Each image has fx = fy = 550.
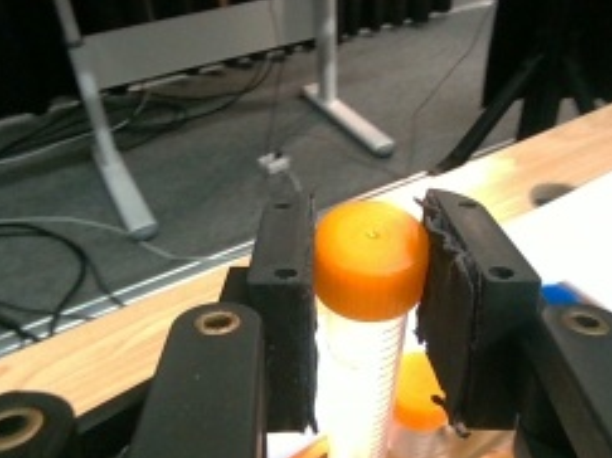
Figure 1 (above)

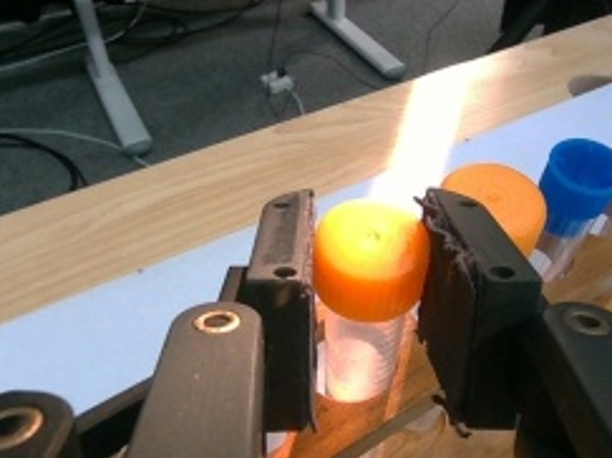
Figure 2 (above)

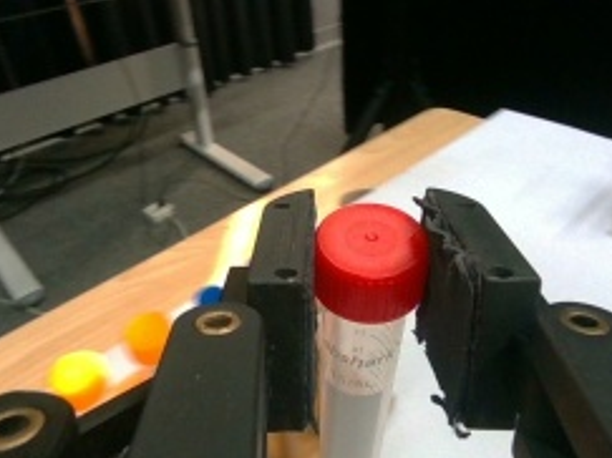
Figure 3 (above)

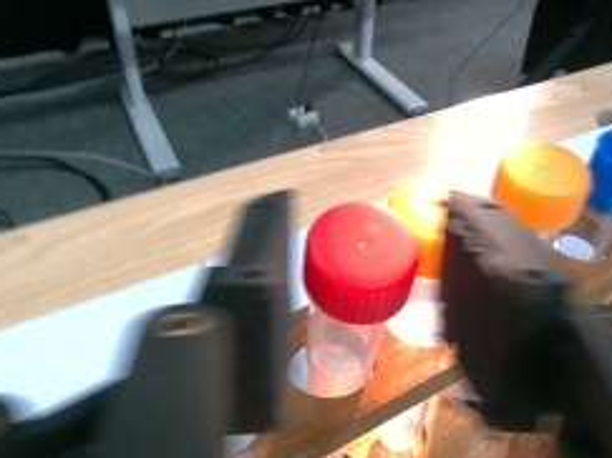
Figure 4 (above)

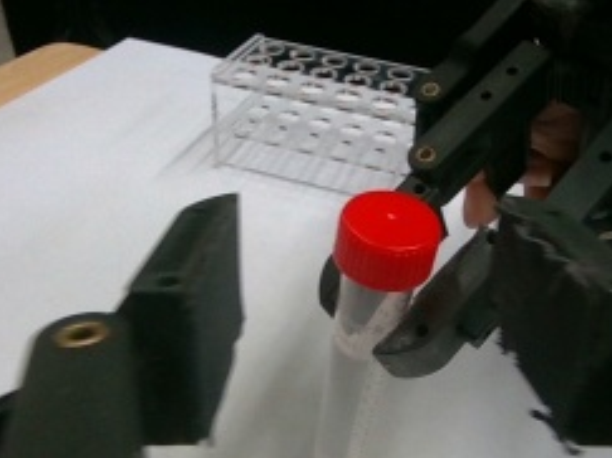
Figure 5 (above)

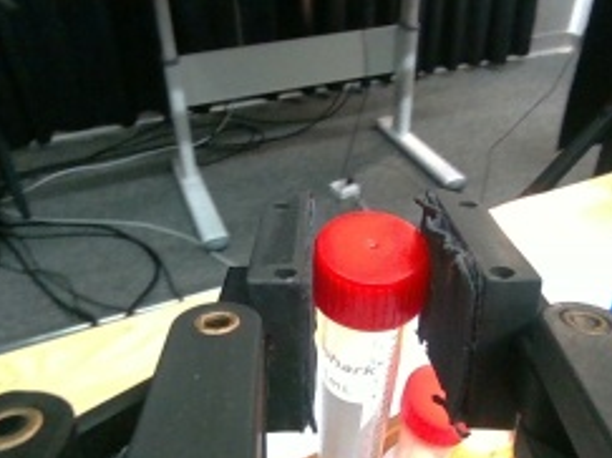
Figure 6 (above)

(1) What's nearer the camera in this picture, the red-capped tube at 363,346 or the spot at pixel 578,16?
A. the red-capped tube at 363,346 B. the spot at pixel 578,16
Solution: A. the red-capped tube at 363,346
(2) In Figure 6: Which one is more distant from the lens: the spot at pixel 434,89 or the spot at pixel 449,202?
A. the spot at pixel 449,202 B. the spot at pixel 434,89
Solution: B. the spot at pixel 434,89
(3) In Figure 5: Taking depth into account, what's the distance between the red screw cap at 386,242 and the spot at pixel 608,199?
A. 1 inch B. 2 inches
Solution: B. 2 inches
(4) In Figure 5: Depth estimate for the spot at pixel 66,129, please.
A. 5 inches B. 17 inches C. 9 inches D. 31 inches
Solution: B. 17 inches
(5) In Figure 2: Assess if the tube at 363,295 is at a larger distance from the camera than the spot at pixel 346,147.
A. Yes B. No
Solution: B. No
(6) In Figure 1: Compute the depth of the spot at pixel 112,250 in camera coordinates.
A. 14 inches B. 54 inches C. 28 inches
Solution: B. 54 inches
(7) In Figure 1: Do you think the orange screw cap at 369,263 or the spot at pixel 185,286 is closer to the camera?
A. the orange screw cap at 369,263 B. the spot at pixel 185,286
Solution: A. the orange screw cap at 369,263
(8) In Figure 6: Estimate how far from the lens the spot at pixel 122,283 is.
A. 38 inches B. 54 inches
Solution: B. 54 inches
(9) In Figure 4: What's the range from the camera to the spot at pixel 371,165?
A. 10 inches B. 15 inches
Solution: B. 15 inches
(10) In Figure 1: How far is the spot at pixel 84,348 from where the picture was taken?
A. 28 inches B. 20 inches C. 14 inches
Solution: C. 14 inches
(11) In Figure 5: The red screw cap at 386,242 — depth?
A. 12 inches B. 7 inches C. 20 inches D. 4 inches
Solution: D. 4 inches
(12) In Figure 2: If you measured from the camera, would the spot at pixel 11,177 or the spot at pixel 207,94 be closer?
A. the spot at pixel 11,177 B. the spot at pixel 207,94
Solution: A. the spot at pixel 11,177
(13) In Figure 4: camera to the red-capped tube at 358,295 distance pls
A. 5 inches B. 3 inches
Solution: B. 3 inches
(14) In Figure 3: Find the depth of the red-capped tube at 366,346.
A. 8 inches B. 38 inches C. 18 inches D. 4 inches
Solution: D. 4 inches
